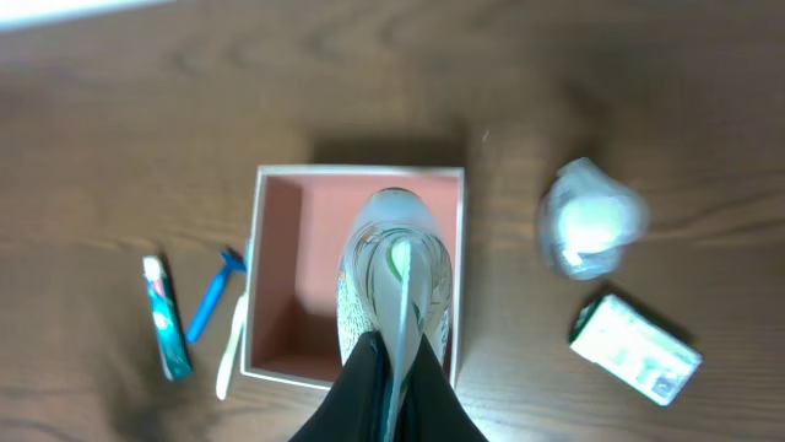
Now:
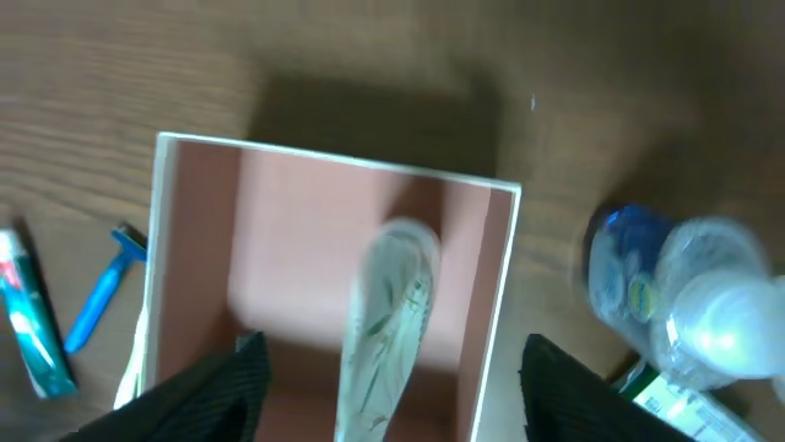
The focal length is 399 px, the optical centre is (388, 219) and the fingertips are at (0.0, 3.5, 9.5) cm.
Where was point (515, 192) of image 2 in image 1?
[458, 174]
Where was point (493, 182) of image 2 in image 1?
[447, 169]
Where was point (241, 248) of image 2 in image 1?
[302, 254]
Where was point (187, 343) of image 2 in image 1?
[267, 324]
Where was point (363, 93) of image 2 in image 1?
[376, 142]
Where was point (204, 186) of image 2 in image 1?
[280, 207]
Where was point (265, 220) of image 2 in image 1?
[318, 232]
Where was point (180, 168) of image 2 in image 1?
[268, 194]
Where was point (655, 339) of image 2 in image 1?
[564, 251]
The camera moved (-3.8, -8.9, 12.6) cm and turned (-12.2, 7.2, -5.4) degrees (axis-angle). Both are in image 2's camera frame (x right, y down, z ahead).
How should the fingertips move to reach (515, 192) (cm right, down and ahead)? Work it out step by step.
Same point in image 1: (458, 174)
Lens distortion: small
Corrected for the turn = (458, 174) rotated by (12.2, -7.2, 5.4) degrees = (417, 91)
Parallax in y = 91 - 192 = -101 px
Pixels from centre = 91 - 219 = -128 px
Depth = (focal length * move down - pixels from centre * move ahead) / parallax = (399 * (-8.9) - (-128) * 12.6) / (-101) = (-3551.1 - (-1612.8)) / (-101) = -1938.3 / (-101) = 19.2 cm
Right of the camera = (x - centre x) * depth / focal length = (515 - 388) * 19.2 / 399 = 6.1 cm
Down from the camera = (y - centre y) * depth / focal length = (192 - 219) * 19.2 / 399 = -1.3 cm
From the fingertips = (right, down, depth) - fingertips = (6.1, -1.3, 19.2) - (0.0, 3.5, 9.5) = (6.1, -4.8, 9.7) cm
Is that point where the fingertips would close? no
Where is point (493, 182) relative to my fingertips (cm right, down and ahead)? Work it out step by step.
Same point in image 1: (447, 169)
Lens distortion: small
Corrected for the turn = (447, 169) rotated by (12.2, -7.2, 5.4) degrees = (407, 84)
Parallax in y = 84 - 182 = -98 px
Pixels from centre = 84 - 219 = -135 px
Depth = (focal length * move down - pixels from centre * move ahead) / parallax = (399 * (-8.9) - (-135) * 12.6) / (-98) = (-3551.1 - (-1701)) / (-98) = -1850.1 / (-98) = 18.9 cm
Right of the camera = (x - centre x) * depth / focal length = (493 - 388) * 18.9 / 399 = 5.0 cm
Down from the camera = (y - centre y) * depth / focal length = (182 - 219) * 18.9 / 399 = -1.8 cm
From the fingertips = (right, down, depth) - fingertips = (5.0, -1.8, 18.9) - (0.0, 3.5, 9.5) = (5.0, -5.3, 9.4) cm
Is that point where the fingertips would close? no
